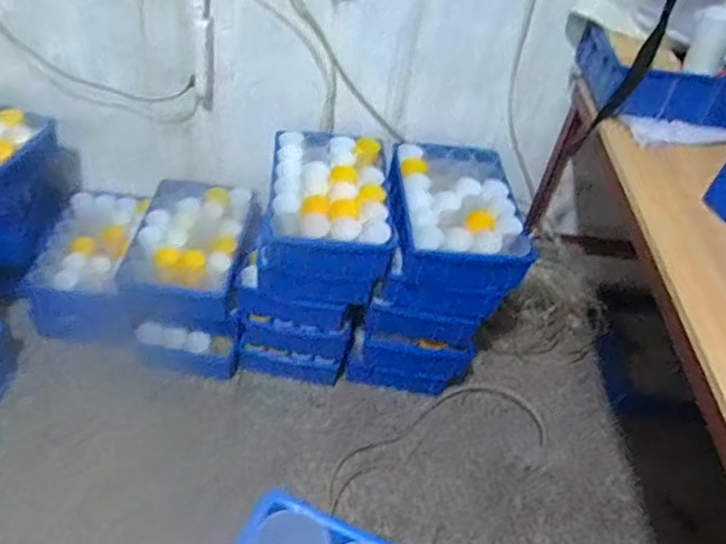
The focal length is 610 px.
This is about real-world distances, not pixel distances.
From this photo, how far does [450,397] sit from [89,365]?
0.94m

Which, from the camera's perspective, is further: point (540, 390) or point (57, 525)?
point (540, 390)

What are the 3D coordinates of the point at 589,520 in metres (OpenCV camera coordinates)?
(0.519, 0.574, 1.441)

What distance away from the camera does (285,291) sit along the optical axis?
1.39 metres

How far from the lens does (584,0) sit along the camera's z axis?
1.36 m

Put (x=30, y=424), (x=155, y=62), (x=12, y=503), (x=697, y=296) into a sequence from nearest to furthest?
(x=697, y=296) < (x=12, y=503) < (x=30, y=424) < (x=155, y=62)

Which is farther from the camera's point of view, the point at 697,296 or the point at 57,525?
the point at 57,525

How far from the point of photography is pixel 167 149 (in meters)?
1.70

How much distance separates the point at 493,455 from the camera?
4.991 ft

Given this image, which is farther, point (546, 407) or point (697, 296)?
point (546, 407)

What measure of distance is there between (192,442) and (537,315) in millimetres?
993

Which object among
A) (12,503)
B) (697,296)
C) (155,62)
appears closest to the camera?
(697,296)

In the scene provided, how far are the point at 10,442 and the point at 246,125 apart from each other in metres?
0.97

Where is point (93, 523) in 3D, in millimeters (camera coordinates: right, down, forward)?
(-589, 551, 1285)

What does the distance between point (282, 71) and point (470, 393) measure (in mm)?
957

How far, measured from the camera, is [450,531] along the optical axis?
1.37 m

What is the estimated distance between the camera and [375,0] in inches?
55.79

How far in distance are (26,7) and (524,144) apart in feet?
4.28

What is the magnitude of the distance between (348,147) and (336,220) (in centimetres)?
30.1

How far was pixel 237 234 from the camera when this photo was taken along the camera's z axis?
1.59 meters

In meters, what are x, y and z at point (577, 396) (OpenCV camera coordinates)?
(0.578, 0.337, 1.693)

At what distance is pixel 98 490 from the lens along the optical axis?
133.7 cm

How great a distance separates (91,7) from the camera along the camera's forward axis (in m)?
1.46
